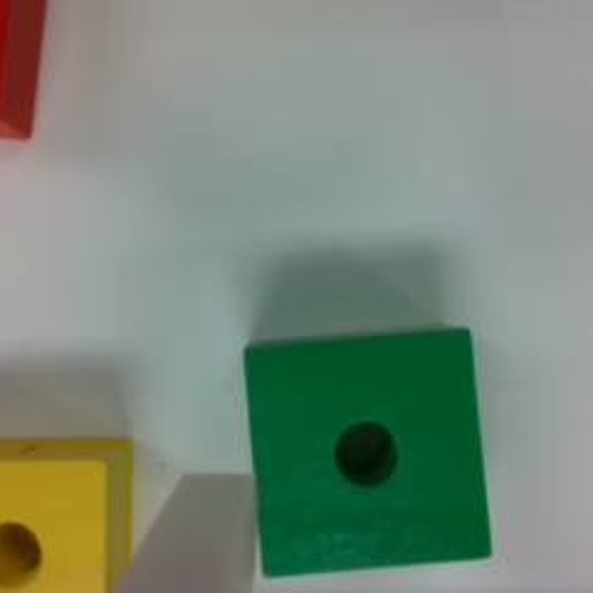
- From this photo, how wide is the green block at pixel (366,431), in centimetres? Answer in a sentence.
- The green block at pixel (366,431) has a width of 5.5 centimetres.
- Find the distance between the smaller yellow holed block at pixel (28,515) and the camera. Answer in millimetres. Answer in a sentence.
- The distance between the lens and the smaller yellow holed block at pixel (28,515) is 186 millimetres.
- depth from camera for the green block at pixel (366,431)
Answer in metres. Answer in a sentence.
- The green block at pixel (366,431) sits 0.207 metres from the camera.
